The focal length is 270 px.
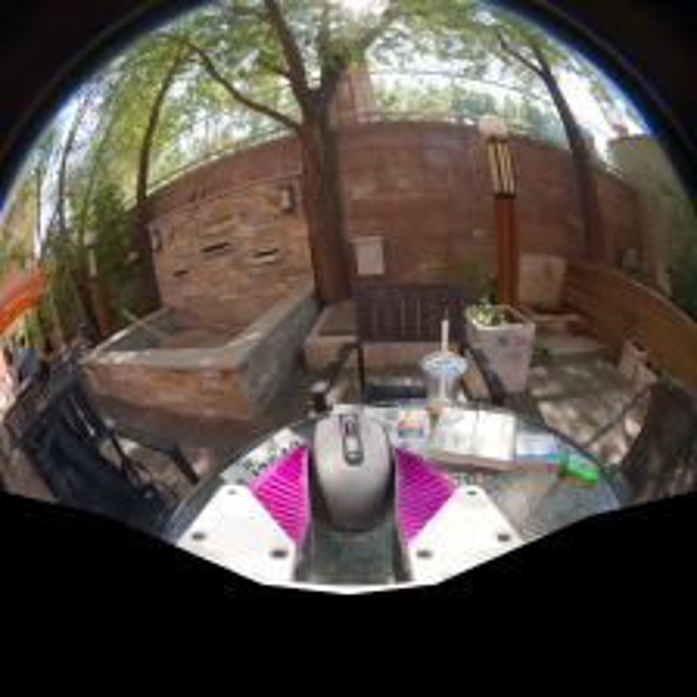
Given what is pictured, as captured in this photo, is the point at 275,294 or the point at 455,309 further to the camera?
the point at 275,294

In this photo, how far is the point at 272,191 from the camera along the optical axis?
8.885ft

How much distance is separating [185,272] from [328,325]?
2513mm

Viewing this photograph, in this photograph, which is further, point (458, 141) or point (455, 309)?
point (458, 141)

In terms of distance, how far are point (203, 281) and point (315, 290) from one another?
168.4cm

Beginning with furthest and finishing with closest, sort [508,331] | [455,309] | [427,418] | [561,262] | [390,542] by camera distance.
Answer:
[561,262] → [508,331] → [455,309] → [427,418] → [390,542]

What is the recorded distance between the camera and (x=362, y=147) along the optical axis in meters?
2.572

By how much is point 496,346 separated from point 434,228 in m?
1.977

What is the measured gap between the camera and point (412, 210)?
284.0cm

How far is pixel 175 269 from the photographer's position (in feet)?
10.903

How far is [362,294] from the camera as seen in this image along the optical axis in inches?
44.78

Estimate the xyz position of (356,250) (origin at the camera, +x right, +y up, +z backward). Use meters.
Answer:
(0.084, 1.124, -3.018)

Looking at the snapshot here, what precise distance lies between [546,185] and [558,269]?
3.806 ft

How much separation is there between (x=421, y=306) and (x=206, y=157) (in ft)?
13.212

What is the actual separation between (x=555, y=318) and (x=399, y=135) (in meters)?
2.772

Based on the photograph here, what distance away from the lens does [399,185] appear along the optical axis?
2.729 m

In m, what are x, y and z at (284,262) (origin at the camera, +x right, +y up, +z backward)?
(-0.770, 1.015, -3.097)

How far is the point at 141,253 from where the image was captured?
313.1 cm

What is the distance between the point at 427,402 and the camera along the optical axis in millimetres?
558

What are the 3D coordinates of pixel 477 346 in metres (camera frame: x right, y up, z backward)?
(0.511, 0.003, -1.000)

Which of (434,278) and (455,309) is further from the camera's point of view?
(434,278)

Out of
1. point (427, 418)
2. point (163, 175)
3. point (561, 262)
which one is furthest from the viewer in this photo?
point (163, 175)

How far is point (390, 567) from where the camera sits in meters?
0.260
